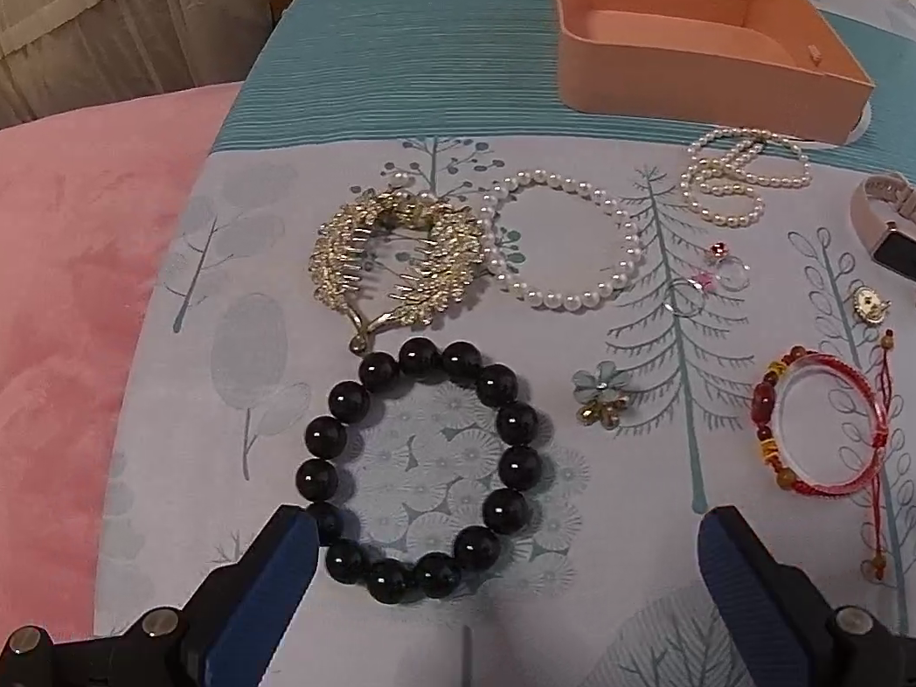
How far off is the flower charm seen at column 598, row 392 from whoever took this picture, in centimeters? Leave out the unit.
19.6

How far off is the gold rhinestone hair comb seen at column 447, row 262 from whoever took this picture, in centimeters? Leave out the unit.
20.9

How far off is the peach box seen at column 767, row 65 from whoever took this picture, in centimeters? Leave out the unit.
22.1

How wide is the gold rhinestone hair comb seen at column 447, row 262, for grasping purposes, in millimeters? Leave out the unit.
71

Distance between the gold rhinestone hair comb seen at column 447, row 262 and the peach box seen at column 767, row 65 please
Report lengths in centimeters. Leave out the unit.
19.1

